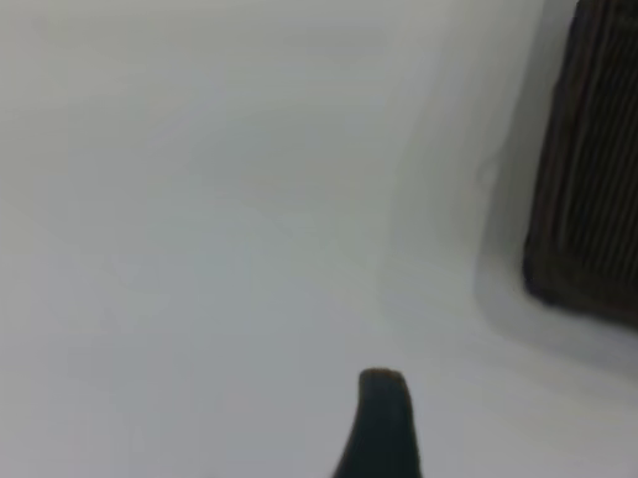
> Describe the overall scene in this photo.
A mostly bare, pale surface fills the view and looks slightly blurry. A dark, ribbed object with a raised rim is partly visible on the right, and a dark, finger-like shape that is probably part of the gripper pokes in from the bottom.
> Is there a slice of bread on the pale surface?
No, there isn't one.
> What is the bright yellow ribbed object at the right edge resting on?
The ribbed object at the right is dark brown or black, not bright yellow, and it rests on a pale surface.
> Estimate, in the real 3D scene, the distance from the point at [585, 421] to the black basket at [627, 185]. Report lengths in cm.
16.8
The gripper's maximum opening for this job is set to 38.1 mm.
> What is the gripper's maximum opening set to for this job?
38.1 mm
